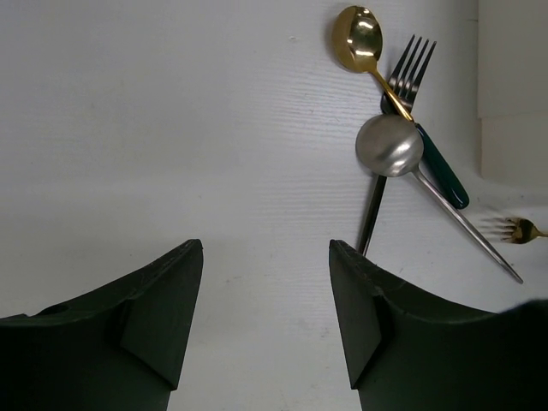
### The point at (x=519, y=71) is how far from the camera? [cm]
About 23.2 cm.

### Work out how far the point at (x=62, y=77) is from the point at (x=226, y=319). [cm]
Close to 21.9 cm.

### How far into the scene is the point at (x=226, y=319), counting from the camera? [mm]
Depth: 276 mm.

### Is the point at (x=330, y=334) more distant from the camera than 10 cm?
yes

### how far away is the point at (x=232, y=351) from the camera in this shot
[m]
Close to 0.281 m.

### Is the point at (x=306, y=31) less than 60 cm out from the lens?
yes

